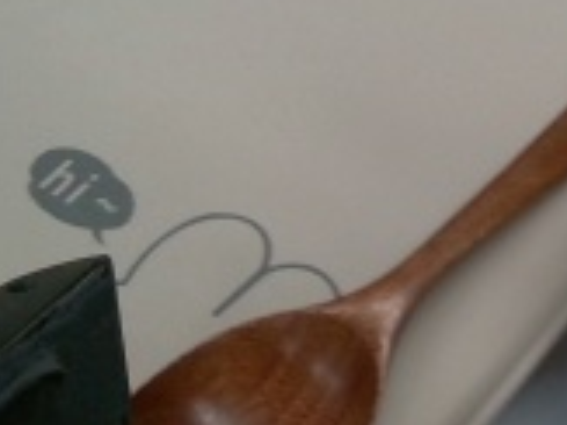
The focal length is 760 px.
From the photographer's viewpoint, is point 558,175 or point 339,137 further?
point 339,137

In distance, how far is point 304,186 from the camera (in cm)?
19.5

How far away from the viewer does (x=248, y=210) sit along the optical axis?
0.632 feet

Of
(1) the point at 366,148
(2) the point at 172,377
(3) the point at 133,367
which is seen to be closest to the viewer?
(2) the point at 172,377

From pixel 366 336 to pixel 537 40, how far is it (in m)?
0.115

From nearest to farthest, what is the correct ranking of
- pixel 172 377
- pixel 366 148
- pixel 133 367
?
pixel 172 377 → pixel 133 367 → pixel 366 148

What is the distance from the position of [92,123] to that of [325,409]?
0.109 meters

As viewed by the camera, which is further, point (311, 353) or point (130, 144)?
point (130, 144)

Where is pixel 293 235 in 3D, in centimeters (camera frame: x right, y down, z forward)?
(0.3, 0.6, 18.7)

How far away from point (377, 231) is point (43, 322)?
0.116 meters

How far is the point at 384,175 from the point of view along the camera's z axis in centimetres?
19.5

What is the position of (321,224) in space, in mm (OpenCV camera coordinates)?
(10, 3, 188)

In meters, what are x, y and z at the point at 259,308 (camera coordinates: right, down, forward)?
(-0.005, 0.022, 0.176)

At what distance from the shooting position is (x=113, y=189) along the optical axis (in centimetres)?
20.1

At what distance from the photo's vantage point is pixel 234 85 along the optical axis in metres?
0.218

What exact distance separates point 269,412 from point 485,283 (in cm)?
6.1

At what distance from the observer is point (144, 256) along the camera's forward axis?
7.42 inches

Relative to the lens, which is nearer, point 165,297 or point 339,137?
point 165,297

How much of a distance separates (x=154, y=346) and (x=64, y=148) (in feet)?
0.214

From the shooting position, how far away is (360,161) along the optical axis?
0.198 m

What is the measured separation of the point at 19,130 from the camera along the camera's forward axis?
0.216 meters

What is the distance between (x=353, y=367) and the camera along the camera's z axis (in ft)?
0.494

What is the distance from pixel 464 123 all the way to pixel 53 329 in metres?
0.147
